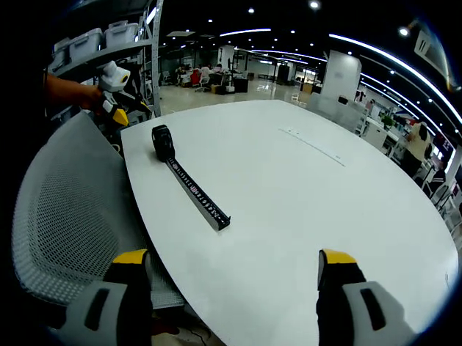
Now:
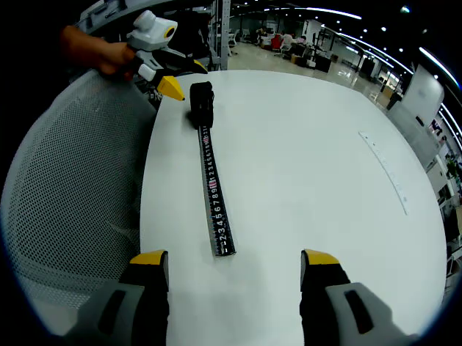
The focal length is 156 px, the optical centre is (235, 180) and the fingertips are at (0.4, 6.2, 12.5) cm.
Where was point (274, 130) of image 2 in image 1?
[219, 149]
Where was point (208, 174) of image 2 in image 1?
[187, 185]
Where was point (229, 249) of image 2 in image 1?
[225, 220]
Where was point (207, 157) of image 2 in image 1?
[181, 176]
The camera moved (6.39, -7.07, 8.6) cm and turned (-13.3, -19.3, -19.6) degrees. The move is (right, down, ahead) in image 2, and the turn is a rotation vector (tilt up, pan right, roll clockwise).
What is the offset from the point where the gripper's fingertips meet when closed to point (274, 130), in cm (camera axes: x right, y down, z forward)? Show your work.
Match in image 1: (219, 149)
Lens distortion: too large to triangulate
Depth by eye ≈ 31.9 cm
Right of the camera ≈ 8.5 cm
Down from the camera ≈ -10.8 cm
Offset = (right, down, depth) - fingertips = (8.5, -10.8, 31.9) - (0.4, 6.2, 12.5) = (8.1, -17.0, 19.4) cm
Between the fingers? no
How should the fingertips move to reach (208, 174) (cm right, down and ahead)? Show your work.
Match in image 1: (187, 185)
Lens distortion: small
Without the rotation = (187, 185) rotated by (13.3, 19.3, 19.6) degrees = (247, 142)
Disparity in x = 247 - 208 = 39 px
Pixels from centre = 247 - 235 = 12 px
Depth = (focal length · move right - pixels from centre · move ahead) / disparity = (156 · 6.39 - 12 · 8.6) / 39 = (996.84 - 103.2) / 39 = 893.64 / 39 = 22.9 cm
Right of the camera = (x - centre x) · depth / focal length = (208 - 235) · 22.9 / 156 = -4.0 cm
Down from the camera = (y - centre y) · depth / focal length = (174 - 180) · 22.9 / 156 = -0.9 cm
Offset = (right, down, depth) - fingertips = (-4.0, -0.9, 22.9) - (0.4, 6.2, 12.5) = (-4.4, -7.1, 10.4) cm
Between the fingers? no
